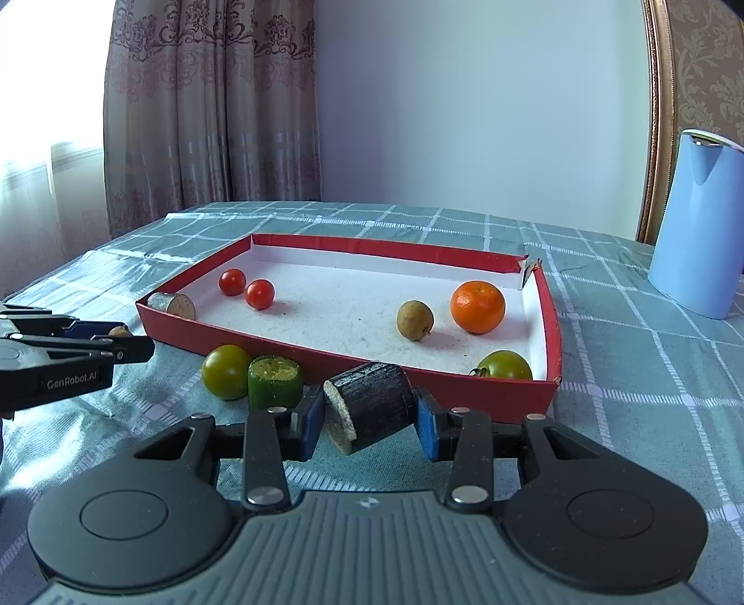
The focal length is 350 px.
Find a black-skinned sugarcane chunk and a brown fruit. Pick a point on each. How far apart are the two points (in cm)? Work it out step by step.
Black-skinned sugarcane chunk: pixel (370, 402), depth ≈ 12.4 cm
Brown fruit: pixel (414, 322), depth ≈ 25.1 cm
Gap in the image plane ≈ 4.1 cm
Depth gap = 25.1 − 12.4 = 12.7 cm
Total distance = √(gap in the image plane² + depth gap²) = √(4.1² + 12.7²) = 13.3 cm
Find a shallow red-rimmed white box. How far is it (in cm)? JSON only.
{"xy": [342, 291], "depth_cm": 33.3}
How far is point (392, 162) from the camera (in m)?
1.218
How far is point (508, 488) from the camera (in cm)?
14.0
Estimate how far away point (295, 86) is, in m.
1.177
